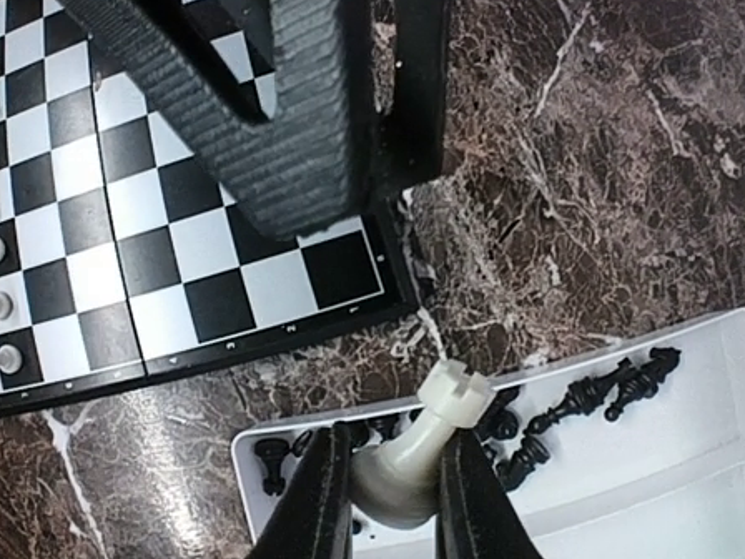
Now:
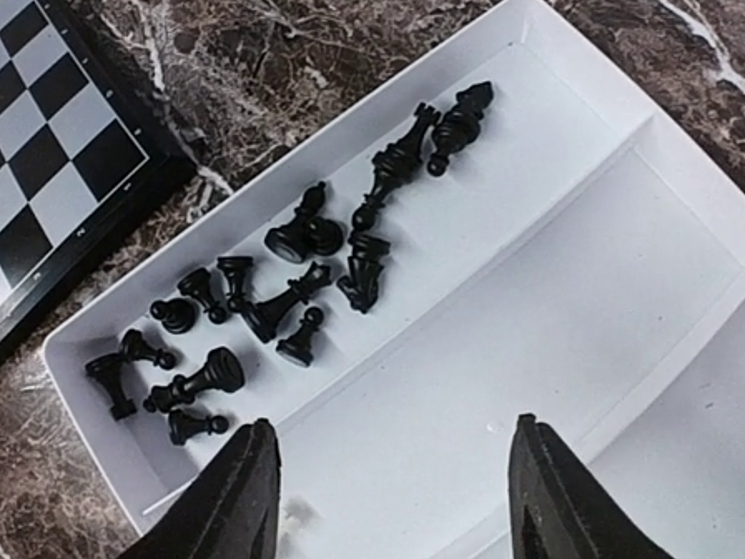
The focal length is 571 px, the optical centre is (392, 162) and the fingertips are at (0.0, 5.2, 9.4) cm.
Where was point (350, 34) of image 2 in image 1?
[596, 240]
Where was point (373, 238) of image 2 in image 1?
[539, 444]
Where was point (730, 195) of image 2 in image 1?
out of view
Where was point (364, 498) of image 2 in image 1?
out of view
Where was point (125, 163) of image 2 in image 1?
[358, 285]
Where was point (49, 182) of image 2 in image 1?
[269, 258]
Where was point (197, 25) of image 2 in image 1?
[463, 149]
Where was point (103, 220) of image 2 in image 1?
[317, 327]
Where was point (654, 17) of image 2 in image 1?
out of view
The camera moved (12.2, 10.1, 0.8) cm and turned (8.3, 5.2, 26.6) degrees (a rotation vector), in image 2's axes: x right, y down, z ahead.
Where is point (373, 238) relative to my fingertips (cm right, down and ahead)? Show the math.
Same point in image 1: (539, 444)
Lens distortion: too large to triangulate
Depth by eye ≈ 22.9 cm
Right of the camera = (x − centre x) × depth / focal length = (373 − 392) × 22.9 / 571 = -0.8 cm
Down from the camera = (y − centre y) × depth / focal length = (238 − 162) × 22.9 / 571 = 3.0 cm
Offset = (right, down, depth) − fingertips = (-0.8, 3.0, 22.9) − (0.0, 5.2, 9.4) = (-0.8, -2.2, 13.5) cm
Between the fingers? no
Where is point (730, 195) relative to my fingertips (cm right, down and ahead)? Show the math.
Same point in image 1: out of view, so can't triangulate
Depth by eye ≈ 20.6 cm
Right of the camera ≈ 13.9 cm
Down from the camera ≈ 1.3 cm
Offset = (right, down, depth) − fingertips = (13.9, 1.3, 20.6) − (0.0, 5.2, 9.4) = (13.9, -3.9, 11.2) cm
Between the fingers? no
